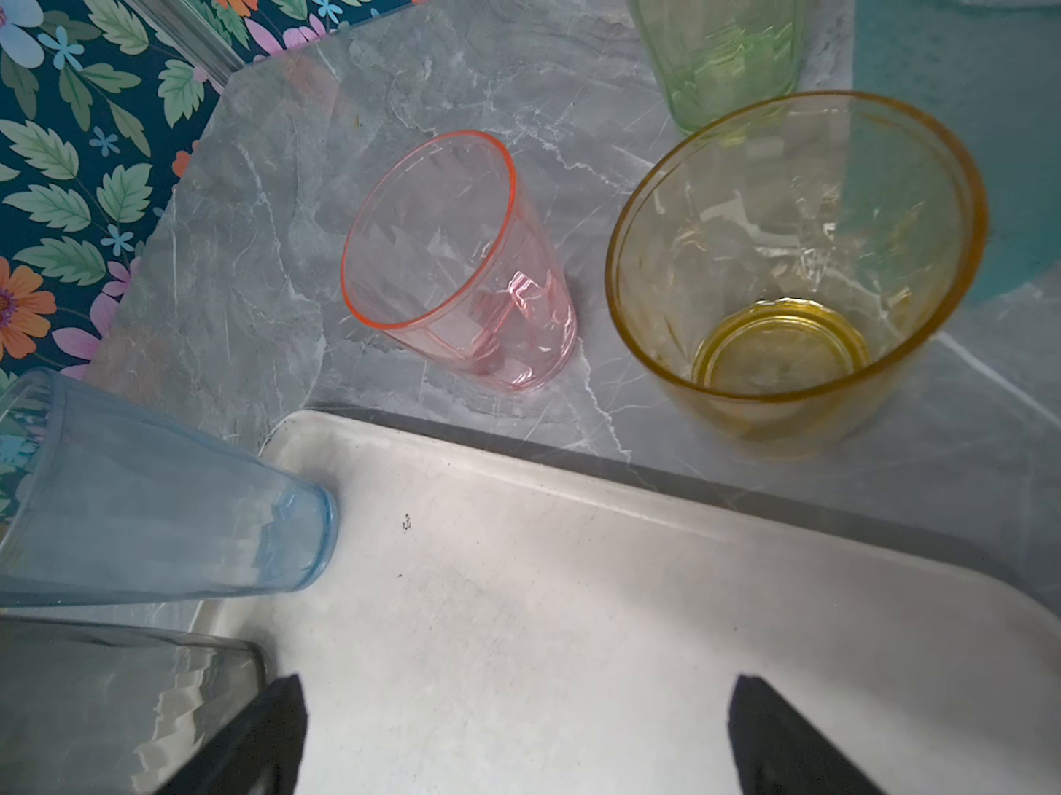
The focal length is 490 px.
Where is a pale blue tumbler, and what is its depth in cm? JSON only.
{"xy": [98, 505], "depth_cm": 17.9}
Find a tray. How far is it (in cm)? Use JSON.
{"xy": [521, 639], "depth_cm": 21.2}
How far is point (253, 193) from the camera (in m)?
0.48
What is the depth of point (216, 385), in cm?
40.3
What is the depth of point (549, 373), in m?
0.25
